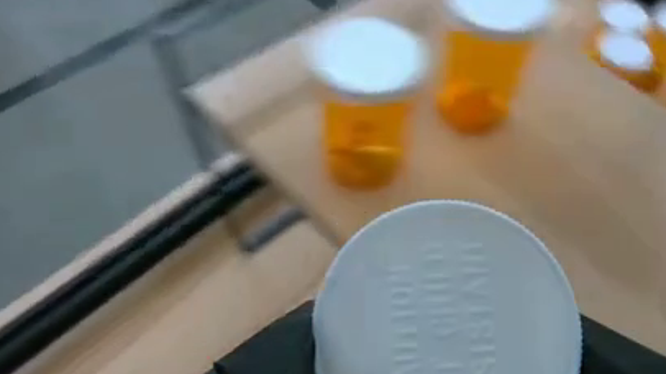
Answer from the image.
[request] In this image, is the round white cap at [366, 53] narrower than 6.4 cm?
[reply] yes
